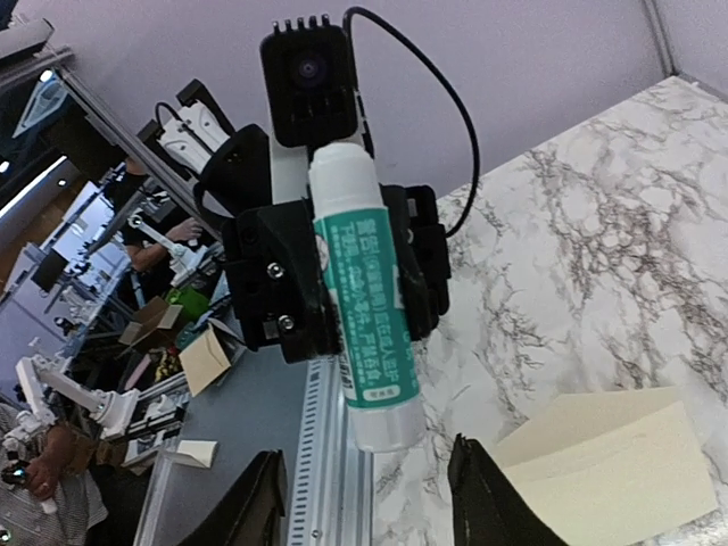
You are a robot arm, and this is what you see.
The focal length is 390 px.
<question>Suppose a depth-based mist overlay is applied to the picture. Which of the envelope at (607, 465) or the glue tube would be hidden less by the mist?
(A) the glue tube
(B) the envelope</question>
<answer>A</answer>
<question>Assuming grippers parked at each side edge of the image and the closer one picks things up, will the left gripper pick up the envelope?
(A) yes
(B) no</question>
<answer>B</answer>
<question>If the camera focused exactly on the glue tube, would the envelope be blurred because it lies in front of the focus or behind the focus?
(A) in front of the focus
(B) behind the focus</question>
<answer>B</answer>
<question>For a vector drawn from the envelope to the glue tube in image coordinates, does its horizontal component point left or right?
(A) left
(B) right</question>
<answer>A</answer>
